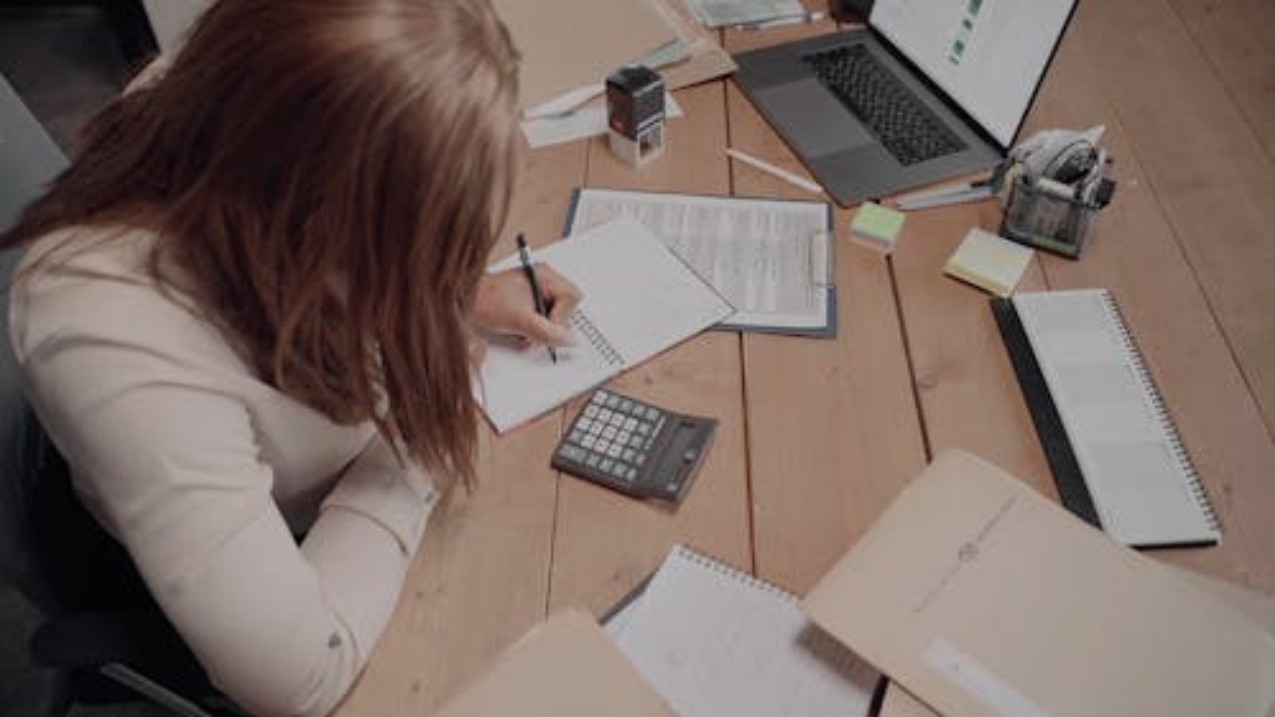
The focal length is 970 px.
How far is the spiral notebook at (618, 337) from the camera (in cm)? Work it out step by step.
Opposite edges: (481, 410), (712, 287)
Actual span across the view ~ 29.1 cm
Span in the image = sqrt((712 - 481)**2 + (410 - 287)**2) = 262 px
Depth = focal length * actual span / span in the image = 970 * 29.1 / 262 = 107.7 cm
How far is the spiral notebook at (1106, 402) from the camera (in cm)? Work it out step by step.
Opposite edges: (1037, 291), (1158, 548)
Actual span across the view ~ 28.3 cm
Span in the image = sqrt((1158 - 1037)**2 + (548 - 291)**2) = 284 px
Depth = focal length * actual span / span in the image = 970 * 28.3 / 284 = 96.7 cm
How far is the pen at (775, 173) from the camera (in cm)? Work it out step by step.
Opposite edges: (725, 149), (825, 193)
Actual span across the view ~ 14.2 cm
Span in the image = sqrt((825 - 725)**2 + (193 - 149)**2) = 109 px
Depth = focal length * actual span / span in the image = 970 * 14.2 / 109 = 126.4 cm
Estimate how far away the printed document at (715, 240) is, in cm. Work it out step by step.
Opposite edges: (564, 235), (834, 251)
Actual span across the view ~ 32.6 cm
Span in the image = sqrt((834 - 564)**2 + (251 - 235)**2) = 270 px
Depth = focal length * actual span / span in the image = 970 * 32.6 / 270 = 117.1 cm
